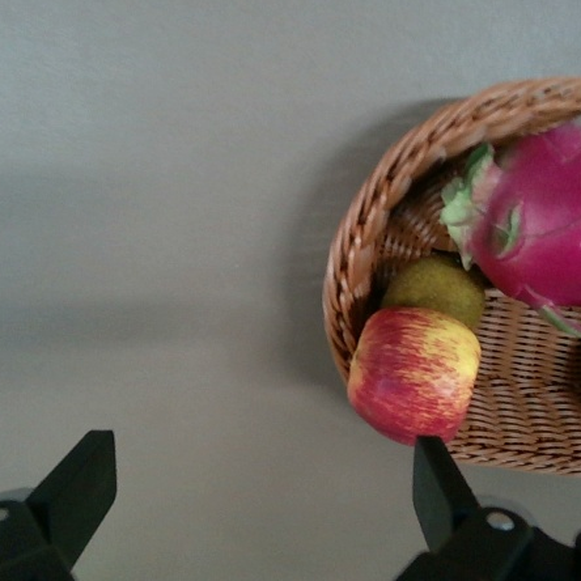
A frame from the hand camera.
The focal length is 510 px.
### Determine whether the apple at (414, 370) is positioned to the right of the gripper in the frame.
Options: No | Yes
Yes

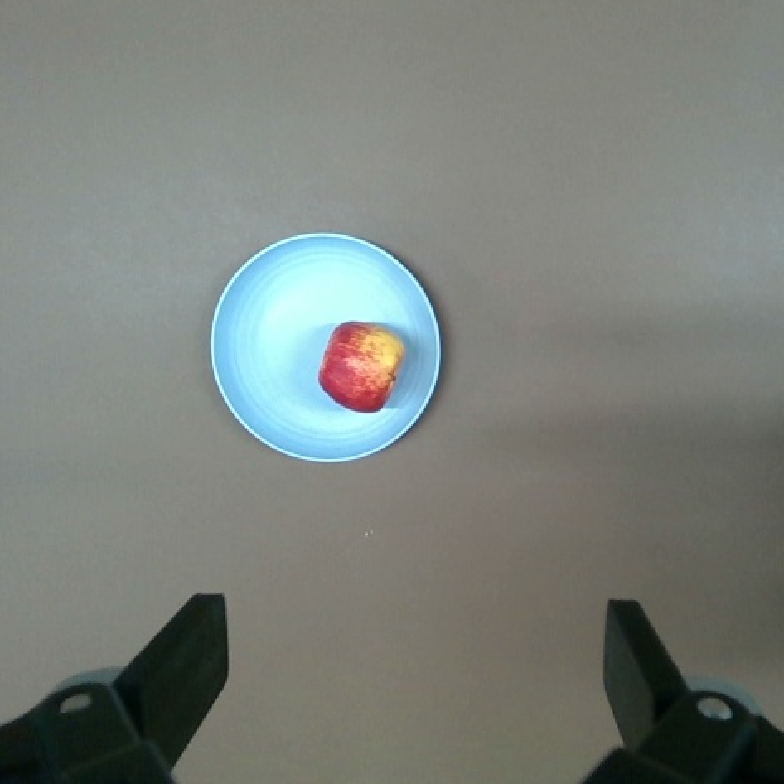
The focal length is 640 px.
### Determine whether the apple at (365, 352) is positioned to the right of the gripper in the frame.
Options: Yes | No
No

